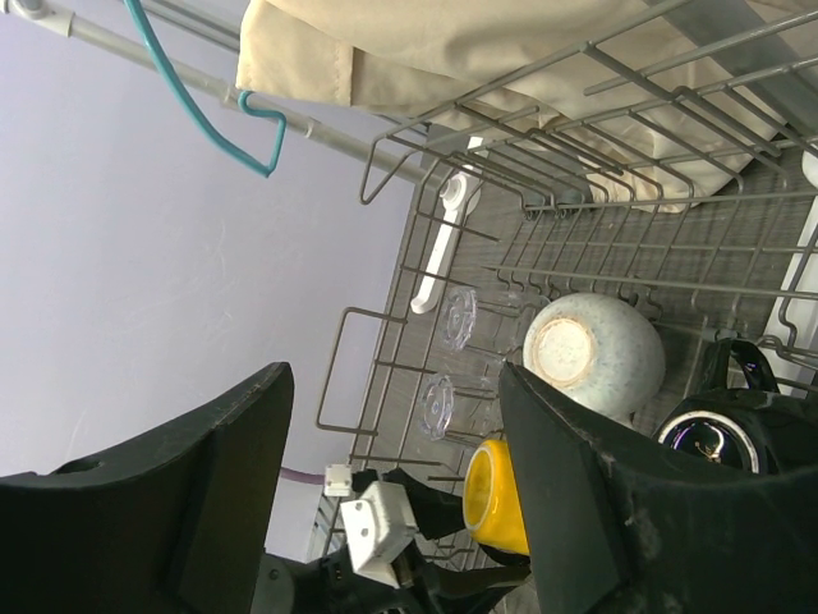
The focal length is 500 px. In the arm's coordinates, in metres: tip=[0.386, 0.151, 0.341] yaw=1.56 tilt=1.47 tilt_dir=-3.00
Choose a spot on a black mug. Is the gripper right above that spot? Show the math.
Black mug: at (757, 429)
Going straight down, the gripper lands at: (706, 448)
Offset right in the picture ≈ 0.023 m
Offset up in the picture ≈ 0.003 m
Picture right, in the arm's axes = (cos(yaw), sin(yaw)) = (cos(1.56), sin(1.56)) = (0.011, 1.000)
Picture up, in the arm's axes = (-sin(yaw), cos(yaw)) = (-1.000, 0.011)
Move = offset right × picture right + offset up × picture up = 0.023 × (0.011, 1.000) + 0.003 × (-1.000, 0.011) = (-0.003, 0.023) m
Goal = tip + move = (0.386, 0.151) + (-0.003, 0.023) = (0.383, 0.174) m
Length of the move = √((-0.003)² + 0.023²) = 0.023 m
Lined up (within 0.02 m)? 0.023 ≥ 0.02, so no
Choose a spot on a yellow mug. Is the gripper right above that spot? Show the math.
Yellow mug: at (492, 514)
Going straight down, the gripper lands at: (706, 448)
Offset right in the picture ≈ -0.184 m
Offset up in the picture ≈ -0.005 m
Picture right, in the arm's axes = (cos(yaw), sin(yaw)) = (cos(1.56), sin(1.56)) = (0.011, 1.000)
Picture up, in the arm's axes = (-sin(yaw), cos(yaw)) = (-1.000, 0.011)
Move = offset right × picture right + offset up × picture up = -0.184 × (0.011, 1.000) + (-0.005) × (-1.000, 0.011) = (0.003, -0.184) m
Goal = tip + move = (0.386, 0.151) + (0.003, -0.184) = (0.389, -0.033) m
Length of the move = √(0.003² + (-0.184)²) = 0.184 m
Lined up (within 0.02 m)? 0.184 ≥ 0.02, so no
